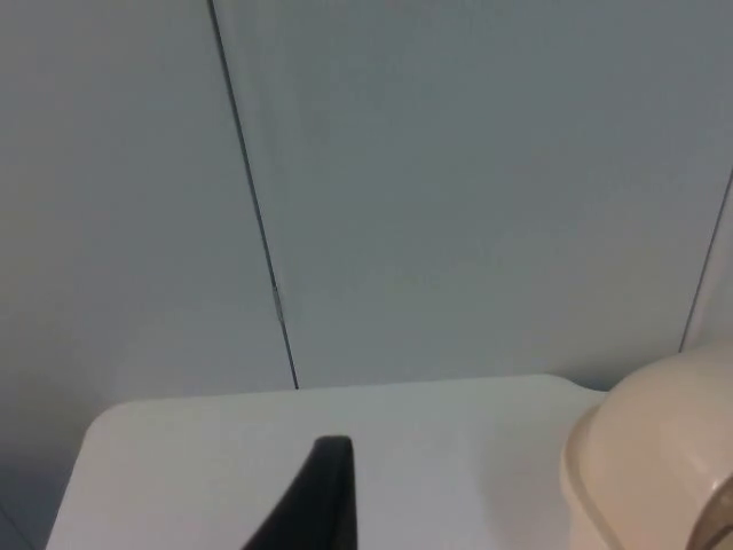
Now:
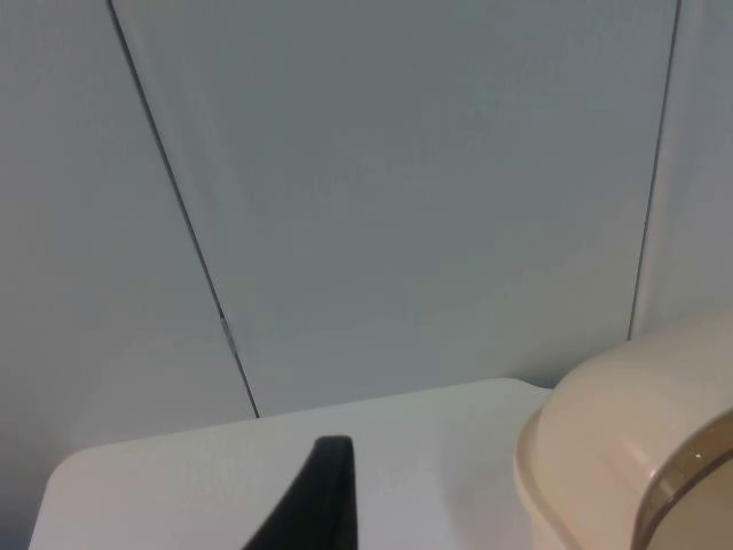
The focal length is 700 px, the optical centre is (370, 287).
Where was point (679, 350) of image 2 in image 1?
out of view
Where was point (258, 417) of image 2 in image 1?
[296, 388]
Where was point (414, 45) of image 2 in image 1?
[501, 24]
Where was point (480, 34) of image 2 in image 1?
[571, 19]
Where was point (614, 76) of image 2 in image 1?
[703, 74]
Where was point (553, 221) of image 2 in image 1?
[620, 220]
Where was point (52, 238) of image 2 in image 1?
[115, 191]
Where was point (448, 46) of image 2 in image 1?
[536, 28]
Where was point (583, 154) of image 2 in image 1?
[661, 152]
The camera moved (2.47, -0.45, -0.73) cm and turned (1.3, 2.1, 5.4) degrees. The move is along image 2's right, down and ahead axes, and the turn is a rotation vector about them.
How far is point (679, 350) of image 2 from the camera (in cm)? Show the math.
Same point in image 1: out of view, so can't triangulate
Estimated depth ≈ 44.2 cm
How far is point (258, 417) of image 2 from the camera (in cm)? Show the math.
Same point in image 1: (296, 388)
Lens distortion: small
Corrected for the turn = (296, 388) rotated by (-1.3, -2.1, -5.4) degrees = (280, 413)
Shift in x = 280 − 258 = 22 px
Pixels from centre = 280 − 370 = -90 px
Depth = (focal length × move right − pixels from centre × move ahead) / shift = (700 × 2.47 − (-90) × (-0.73)) / 22 = (1729 − 65.7) / 22 = 1663.3 / 22 = 75.6 cm
